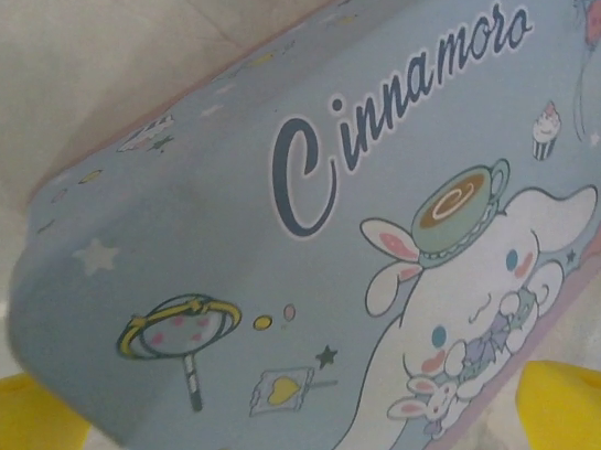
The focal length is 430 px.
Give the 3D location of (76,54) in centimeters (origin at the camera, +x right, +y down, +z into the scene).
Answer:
(-6.4, -4.9, 12.2)

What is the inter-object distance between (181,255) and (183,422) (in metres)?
0.04

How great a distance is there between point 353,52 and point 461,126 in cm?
3.6

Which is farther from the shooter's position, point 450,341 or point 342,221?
point 450,341

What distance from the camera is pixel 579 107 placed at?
127 millimetres

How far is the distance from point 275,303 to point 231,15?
10.3 centimetres

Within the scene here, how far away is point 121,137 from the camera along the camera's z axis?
0.439 feet

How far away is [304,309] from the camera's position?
0.09m

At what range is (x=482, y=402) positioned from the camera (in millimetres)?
140

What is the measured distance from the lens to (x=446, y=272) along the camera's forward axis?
0.373ft

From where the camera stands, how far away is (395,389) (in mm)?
115

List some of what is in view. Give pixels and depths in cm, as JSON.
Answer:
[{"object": "tin", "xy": [320, 253], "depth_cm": 9.0}]

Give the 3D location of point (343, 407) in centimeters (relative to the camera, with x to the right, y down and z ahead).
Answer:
(1.1, 4.5, 10.7)

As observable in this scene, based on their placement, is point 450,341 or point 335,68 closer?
point 335,68

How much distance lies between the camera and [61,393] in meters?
0.07

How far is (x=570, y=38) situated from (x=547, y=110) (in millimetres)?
20

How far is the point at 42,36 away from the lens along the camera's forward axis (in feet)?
0.39

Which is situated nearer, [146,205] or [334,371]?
[146,205]
